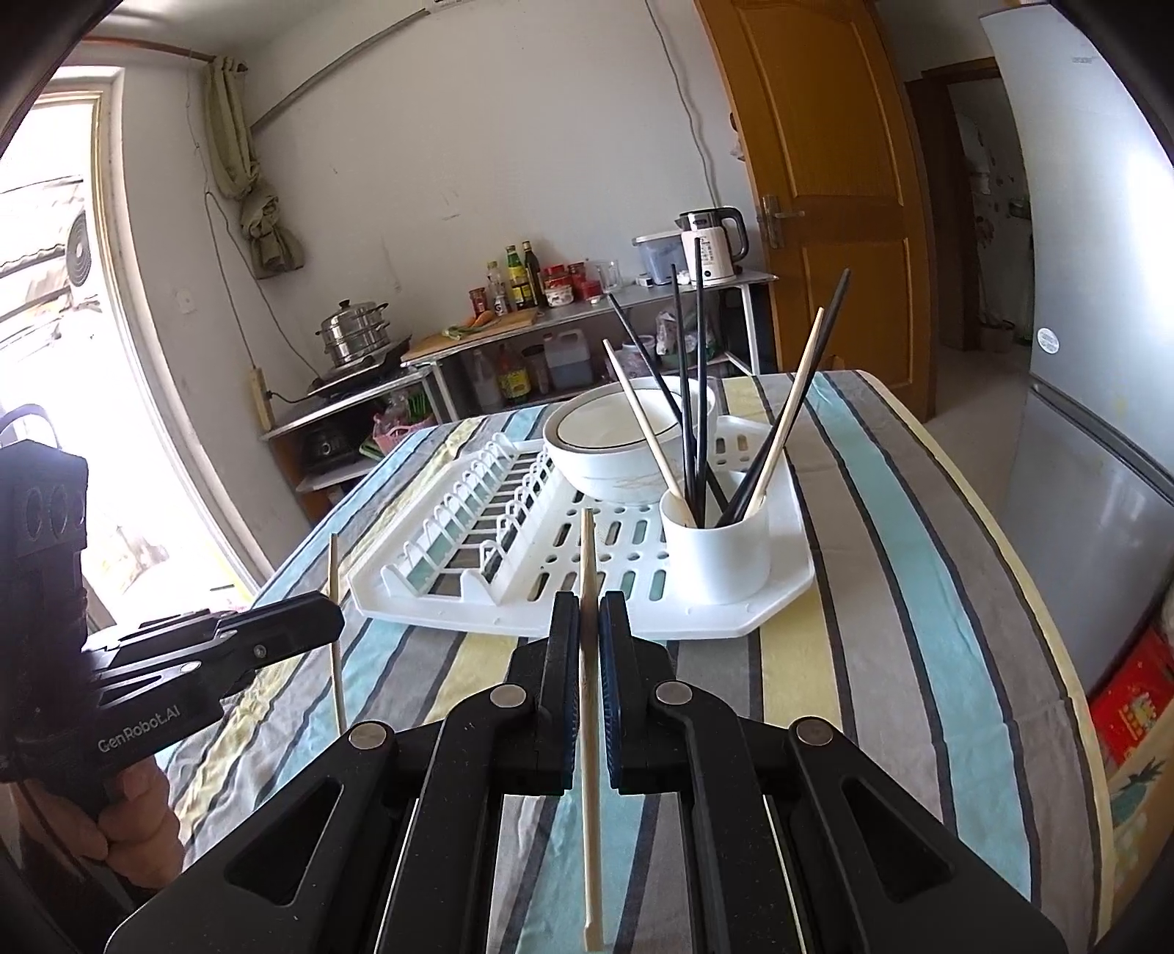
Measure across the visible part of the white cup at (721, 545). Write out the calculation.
Physical span ≈ 6.2 cm
Endpoints: (667, 549), (769, 543)
Span in the image = √((769 − 667)² + (549 − 543)²) = 102 px
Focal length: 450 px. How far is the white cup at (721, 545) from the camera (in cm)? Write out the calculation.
Depth = focal length × physical span ÷ span in the image = 450 × 6.2 ÷ 102 = 27.4 cm
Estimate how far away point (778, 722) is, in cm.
19.7
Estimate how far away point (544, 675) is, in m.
0.09
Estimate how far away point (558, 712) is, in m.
0.08
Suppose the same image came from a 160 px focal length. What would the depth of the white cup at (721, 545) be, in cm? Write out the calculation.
Depth = focal length × physical span ÷ span in the image = 160 × 6.2 ÷ 102 = 9.7 cm
